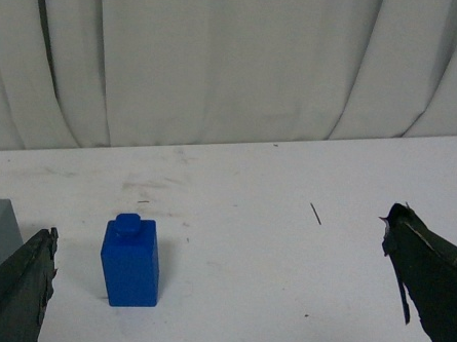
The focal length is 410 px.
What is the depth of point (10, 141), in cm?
62.1
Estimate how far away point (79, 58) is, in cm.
52.7
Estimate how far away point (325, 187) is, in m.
0.54
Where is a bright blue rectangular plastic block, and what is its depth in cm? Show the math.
Location: (128, 252)
Edge pixels: (102, 260), (157, 260)
Span in the image = 157 - 102 = 55 px
Real span ~ 4.8 cm
Depth = focal length * real span / span in the image = 410 * 4.8 / 55 = 35.8 cm
